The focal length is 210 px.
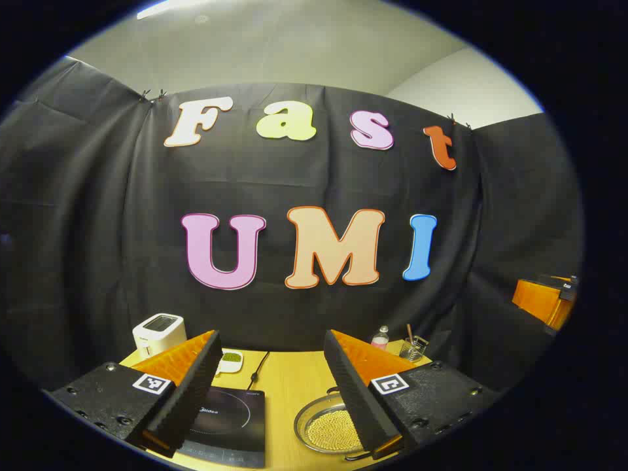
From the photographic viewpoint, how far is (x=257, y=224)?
0.665 meters

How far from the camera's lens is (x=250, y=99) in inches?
26.68

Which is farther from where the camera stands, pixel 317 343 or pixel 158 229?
pixel 317 343

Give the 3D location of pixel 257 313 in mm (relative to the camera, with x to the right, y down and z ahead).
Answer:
(-190, 312, 670)

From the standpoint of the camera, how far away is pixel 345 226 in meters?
0.720

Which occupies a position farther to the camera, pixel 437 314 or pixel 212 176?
pixel 437 314

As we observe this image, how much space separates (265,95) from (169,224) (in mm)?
727

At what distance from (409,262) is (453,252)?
0.792 ft

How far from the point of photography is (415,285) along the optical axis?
2.565ft

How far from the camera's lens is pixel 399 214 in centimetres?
76.5

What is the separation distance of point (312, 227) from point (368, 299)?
0.377 meters

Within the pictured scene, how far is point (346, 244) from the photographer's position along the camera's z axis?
27.95 inches

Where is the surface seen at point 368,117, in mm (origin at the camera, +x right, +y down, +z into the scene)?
(270, -584, 767)

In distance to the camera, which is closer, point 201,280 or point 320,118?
point 201,280

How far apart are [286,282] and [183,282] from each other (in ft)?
1.239

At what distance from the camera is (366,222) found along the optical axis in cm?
72.8

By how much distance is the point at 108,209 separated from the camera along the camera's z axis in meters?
0.495
